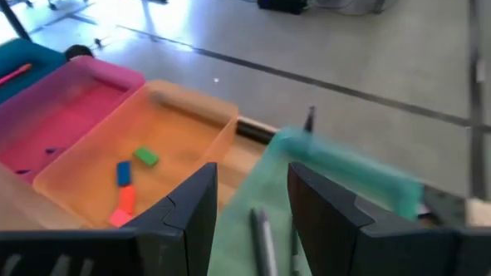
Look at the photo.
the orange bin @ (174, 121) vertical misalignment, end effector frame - Down by 0.115 m.
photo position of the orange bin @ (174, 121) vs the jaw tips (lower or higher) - Higher.
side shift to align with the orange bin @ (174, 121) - Left by 0.118 m.
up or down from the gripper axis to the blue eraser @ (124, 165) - Down.
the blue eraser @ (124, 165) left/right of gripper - Left.
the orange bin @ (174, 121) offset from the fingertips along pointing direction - 0.388 m.
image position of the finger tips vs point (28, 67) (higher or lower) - Lower.
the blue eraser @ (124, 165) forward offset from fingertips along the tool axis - 0.294 m.
